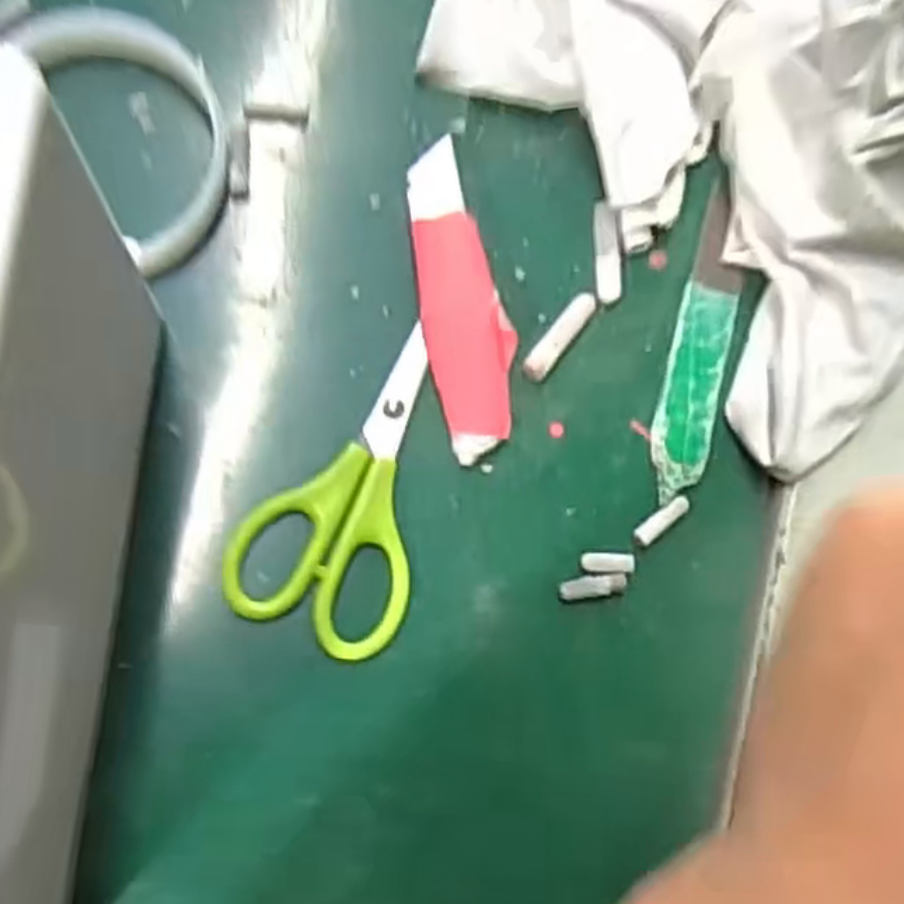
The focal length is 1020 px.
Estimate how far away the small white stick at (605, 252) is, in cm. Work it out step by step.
Opposite edges: (603, 200), (608, 306)
True span ≈ 3.6 cm
Span in pixels = √((608 - 603)² + (306 - 200)²) = 106 px
Depth = focal length · true span / span in pixels = 1020 · 3.6 / 106 = 34.6 cm
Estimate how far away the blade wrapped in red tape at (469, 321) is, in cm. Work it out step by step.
Opposite edges: (422, 153), (496, 447)
True span ≈ 9.9 cm
Span in pixels = √((496 - 422)² + (447 - 153)²) = 303 px
Depth = focal length · true span / span in pixels = 1020 · 9.9 / 303 = 33.3 cm
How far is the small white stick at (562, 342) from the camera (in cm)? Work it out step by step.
Opposite edges: (592, 293), (527, 377)
True span ≈ 3.6 cm
Span in pixels = √((592 - 527)² + (377 - 293)²) = 106 px
Depth = focal length · true span / span in pixels = 1020 · 3.6 / 106 = 34.6 cm
